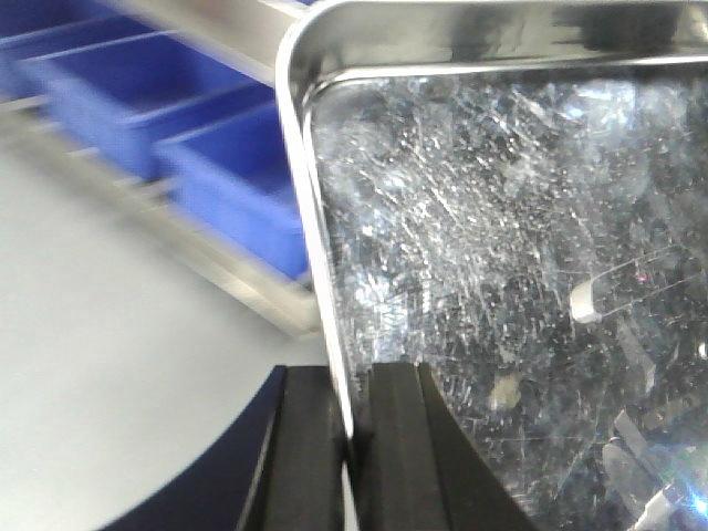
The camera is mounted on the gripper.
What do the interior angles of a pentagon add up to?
The interior angles of a pentagon add up to 540 degrees.

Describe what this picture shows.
A scratched metal tray holding a few small items is seen up close beside dark gripper fingers, with blurry blue bins in the background.

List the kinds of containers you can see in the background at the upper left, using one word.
Bins

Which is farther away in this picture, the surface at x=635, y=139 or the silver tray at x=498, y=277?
surface at x=635, y=139

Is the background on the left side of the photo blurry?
Yes, it is blurry.

